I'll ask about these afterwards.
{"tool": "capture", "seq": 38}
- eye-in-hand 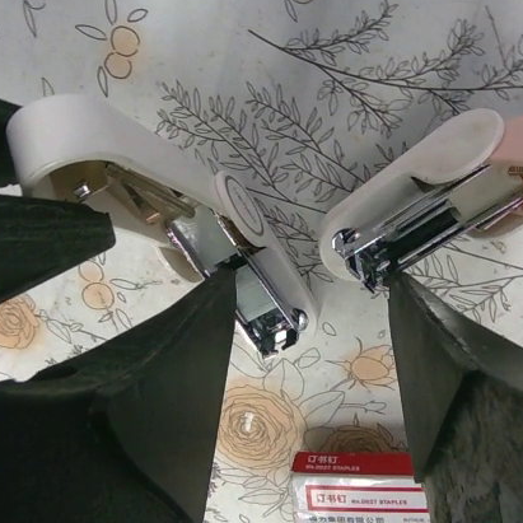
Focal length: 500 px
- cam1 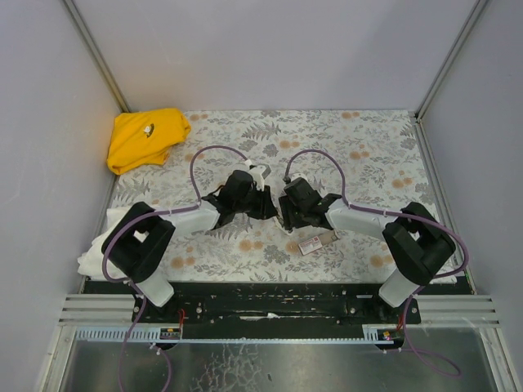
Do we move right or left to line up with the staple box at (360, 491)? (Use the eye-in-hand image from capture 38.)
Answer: right
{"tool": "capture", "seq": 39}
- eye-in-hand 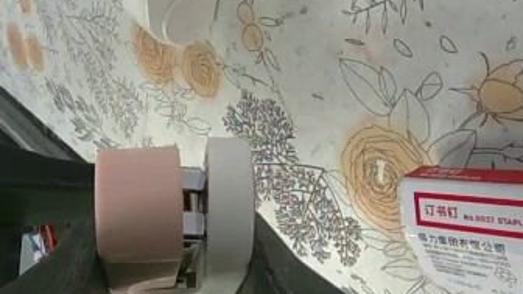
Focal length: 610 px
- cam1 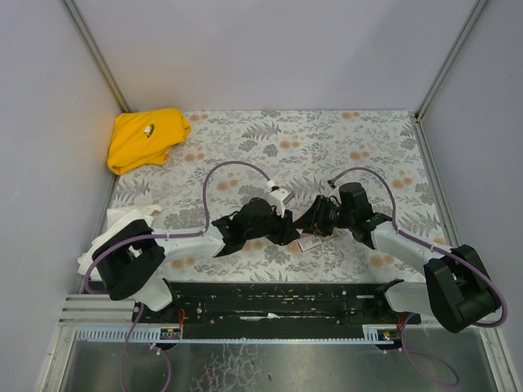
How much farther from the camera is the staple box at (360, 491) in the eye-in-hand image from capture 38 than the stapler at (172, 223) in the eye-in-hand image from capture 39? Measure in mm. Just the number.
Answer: 53
